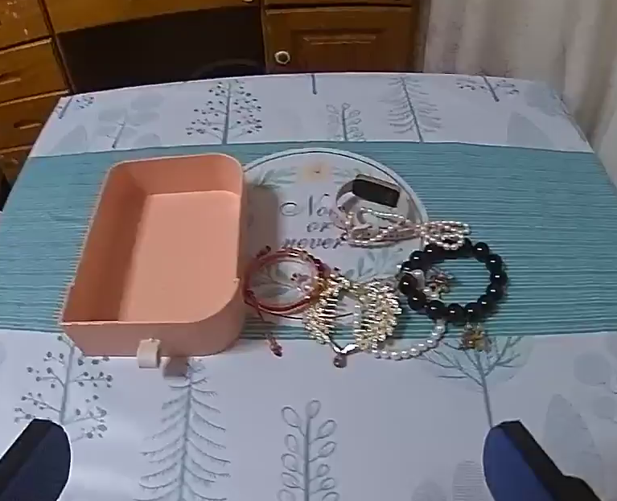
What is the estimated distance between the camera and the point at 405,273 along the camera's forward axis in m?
0.388

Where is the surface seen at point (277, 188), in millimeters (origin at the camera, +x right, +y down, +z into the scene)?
(-29, -60, 475)

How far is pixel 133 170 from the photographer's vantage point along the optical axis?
0.447 meters

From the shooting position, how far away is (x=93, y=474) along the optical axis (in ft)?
0.992

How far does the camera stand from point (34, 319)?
1.260 ft

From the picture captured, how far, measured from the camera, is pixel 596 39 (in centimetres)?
50.9

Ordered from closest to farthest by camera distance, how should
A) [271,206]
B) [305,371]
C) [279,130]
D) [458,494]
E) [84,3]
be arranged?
[458,494] < [305,371] < [271,206] < [279,130] < [84,3]

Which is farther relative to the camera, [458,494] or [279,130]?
[279,130]

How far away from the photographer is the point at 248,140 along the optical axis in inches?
20.58

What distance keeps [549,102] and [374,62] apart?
62.6 centimetres

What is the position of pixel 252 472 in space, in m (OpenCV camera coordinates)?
(-0.036, 0.149, 0.308)

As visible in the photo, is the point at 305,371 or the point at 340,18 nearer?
the point at 305,371

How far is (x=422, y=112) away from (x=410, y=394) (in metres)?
0.342

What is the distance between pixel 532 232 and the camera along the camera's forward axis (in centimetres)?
43.5

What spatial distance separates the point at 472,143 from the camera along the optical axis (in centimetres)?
51.7

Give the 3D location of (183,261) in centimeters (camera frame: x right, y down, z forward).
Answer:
(-10.8, 0.9, 41.9)

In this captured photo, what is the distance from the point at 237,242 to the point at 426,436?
0.199m

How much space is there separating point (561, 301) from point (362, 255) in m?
0.181

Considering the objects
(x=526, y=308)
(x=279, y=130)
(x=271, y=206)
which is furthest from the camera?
(x=279, y=130)

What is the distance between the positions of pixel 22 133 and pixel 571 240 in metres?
1.342

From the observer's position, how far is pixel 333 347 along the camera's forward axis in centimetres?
36.4

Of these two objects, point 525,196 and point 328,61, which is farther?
point 328,61

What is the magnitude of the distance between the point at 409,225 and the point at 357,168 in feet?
0.319
